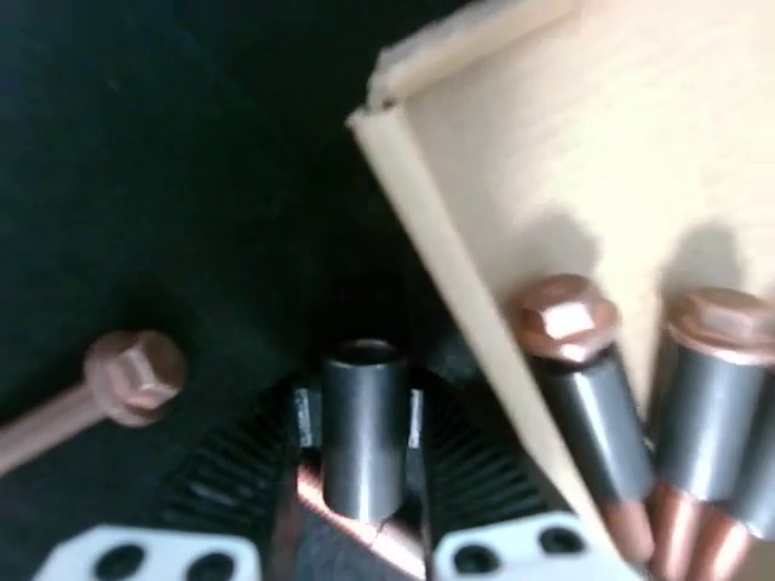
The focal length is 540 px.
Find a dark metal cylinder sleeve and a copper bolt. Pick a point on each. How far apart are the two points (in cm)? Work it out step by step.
Dark metal cylinder sleeve: at (365, 369), depth ≈ 11.0 cm
Copper bolt: at (133, 369), depth ≈ 12.0 cm
Gap across the image ≈ 5.1 cm
Depth gap = 12.0 - 11.0 = 1.0 cm
Total distance = √(gap across the image² + depth gap²) = √(5.1² + 1.0²) = 5.2 cm
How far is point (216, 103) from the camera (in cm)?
12.0
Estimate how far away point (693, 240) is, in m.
0.13
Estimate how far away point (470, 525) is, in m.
0.08
